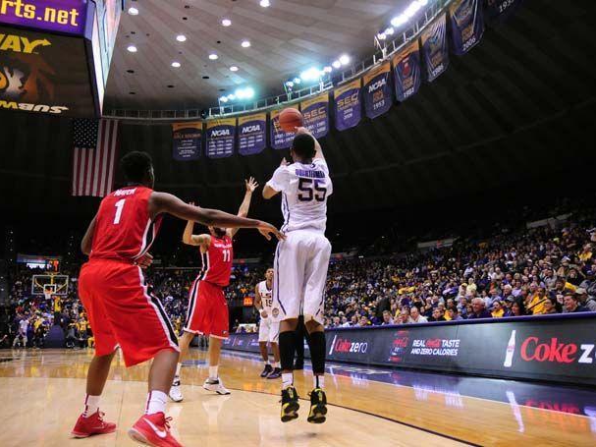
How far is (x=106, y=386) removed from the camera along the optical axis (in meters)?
6.70

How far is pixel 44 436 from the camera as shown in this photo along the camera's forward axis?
3.33 m

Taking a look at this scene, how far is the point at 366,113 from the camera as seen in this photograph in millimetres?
19206

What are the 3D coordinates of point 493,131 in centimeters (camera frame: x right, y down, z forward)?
(772, -364, 2001)

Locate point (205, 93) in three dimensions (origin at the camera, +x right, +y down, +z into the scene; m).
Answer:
(-4.64, -6.51, 25.34)

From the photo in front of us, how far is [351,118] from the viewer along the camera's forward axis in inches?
773

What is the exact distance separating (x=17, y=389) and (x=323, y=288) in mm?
4594

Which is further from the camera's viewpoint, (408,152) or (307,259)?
(408,152)

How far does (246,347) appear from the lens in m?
18.4

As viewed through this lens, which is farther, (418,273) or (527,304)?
(418,273)

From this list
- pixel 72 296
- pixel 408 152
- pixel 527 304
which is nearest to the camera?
pixel 527 304

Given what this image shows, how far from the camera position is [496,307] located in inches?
390

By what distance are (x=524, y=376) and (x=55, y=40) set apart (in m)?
7.10

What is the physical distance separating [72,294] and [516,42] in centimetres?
2592

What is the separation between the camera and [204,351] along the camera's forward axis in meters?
19.9

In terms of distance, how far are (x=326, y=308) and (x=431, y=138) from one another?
8.57 m

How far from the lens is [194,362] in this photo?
40.1 ft

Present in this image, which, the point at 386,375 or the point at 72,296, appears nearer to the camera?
the point at 386,375

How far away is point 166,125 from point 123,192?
23249 mm

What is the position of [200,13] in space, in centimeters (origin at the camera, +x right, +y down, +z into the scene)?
(-352, -762, 1829)

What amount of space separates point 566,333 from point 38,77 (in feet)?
24.1

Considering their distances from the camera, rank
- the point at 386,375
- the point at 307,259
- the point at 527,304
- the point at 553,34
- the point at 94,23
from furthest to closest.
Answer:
the point at 553,34, the point at 527,304, the point at 386,375, the point at 94,23, the point at 307,259

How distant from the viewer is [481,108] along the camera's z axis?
19.1 meters
